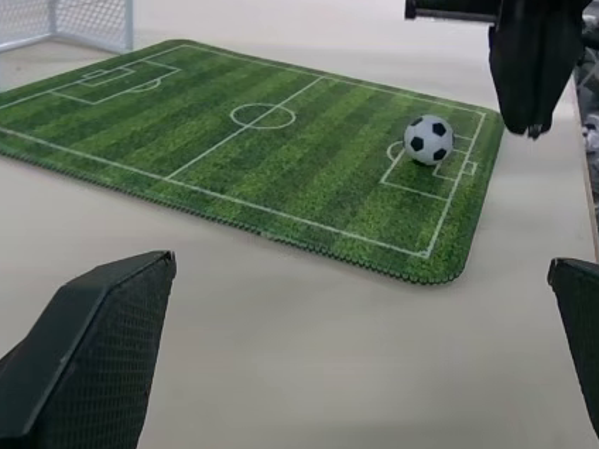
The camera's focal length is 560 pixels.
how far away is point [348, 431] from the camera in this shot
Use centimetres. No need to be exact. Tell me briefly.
The z-distance from the camera to point [348, 431] is 13 centimetres.
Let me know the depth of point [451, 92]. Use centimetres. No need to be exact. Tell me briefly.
Point [451, 92] appears at a camera distance of 36 centimetres.
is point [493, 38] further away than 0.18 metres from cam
Yes
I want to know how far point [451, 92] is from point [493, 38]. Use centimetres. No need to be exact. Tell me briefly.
Point [493, 38] lies at a distance from point [451, 92] of about 13 centimetres.
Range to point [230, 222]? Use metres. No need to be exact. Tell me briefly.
In this image, the depth of point [230, 222] is roughly 0.20 metres.
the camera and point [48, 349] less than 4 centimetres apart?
No
